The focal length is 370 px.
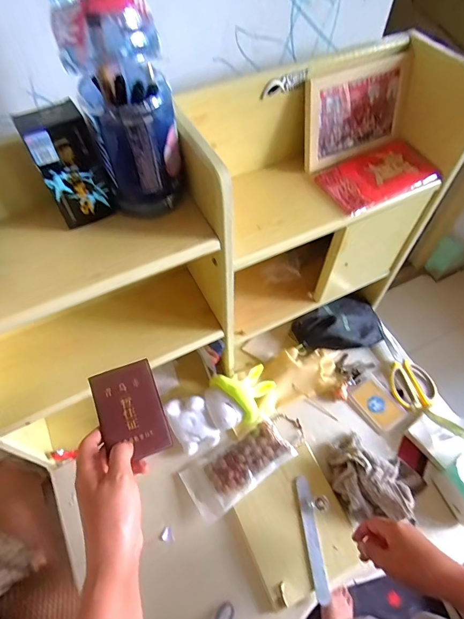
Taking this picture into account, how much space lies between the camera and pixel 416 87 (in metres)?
0.537

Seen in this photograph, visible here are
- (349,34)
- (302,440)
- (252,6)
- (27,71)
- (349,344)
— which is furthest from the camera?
(349,344)

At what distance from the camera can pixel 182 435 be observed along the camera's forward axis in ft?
2.179

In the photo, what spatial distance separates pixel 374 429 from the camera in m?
0.722

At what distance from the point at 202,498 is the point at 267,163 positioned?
556 mm

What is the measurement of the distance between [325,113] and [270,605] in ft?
2.418

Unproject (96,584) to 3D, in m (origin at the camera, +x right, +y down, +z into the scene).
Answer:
(-0.116, 0.235, 0.314)

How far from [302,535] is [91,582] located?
0.402m

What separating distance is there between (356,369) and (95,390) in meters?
0.552

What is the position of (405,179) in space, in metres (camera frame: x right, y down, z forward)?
(0.255, -0.191, 0.539)

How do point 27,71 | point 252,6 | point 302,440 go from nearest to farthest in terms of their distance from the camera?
1. point 27,71
2. point 252,6
3. point 302,440

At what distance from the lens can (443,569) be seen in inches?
16.31

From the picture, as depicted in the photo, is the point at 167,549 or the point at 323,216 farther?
the point at 167,549

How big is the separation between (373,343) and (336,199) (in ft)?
1.297

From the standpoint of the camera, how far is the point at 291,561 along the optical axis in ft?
1.942

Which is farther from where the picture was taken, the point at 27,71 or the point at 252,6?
the point at 252,6

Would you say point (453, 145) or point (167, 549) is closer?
point (453, 145)

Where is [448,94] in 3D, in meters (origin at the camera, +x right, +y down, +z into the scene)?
(0.292, -0.291, 0.496)

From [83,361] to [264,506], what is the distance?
1.287 feet

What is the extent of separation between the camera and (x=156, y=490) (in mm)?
661

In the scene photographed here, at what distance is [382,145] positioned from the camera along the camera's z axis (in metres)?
0.580

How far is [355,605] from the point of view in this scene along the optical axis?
112.1cm

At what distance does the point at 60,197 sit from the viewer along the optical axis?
0.381 meters
